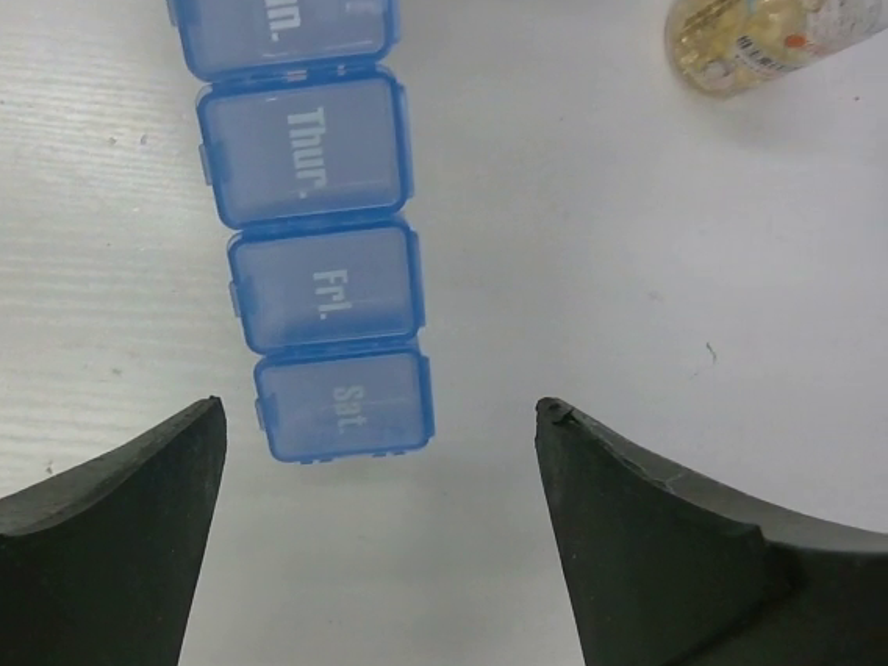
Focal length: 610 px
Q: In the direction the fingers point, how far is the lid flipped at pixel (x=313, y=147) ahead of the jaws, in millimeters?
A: 19 mm.
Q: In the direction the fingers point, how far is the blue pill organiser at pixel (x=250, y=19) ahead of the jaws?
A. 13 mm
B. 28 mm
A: B
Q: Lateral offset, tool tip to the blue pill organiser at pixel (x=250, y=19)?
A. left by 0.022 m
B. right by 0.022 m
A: A
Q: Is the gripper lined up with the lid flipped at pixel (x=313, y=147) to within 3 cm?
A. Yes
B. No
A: B
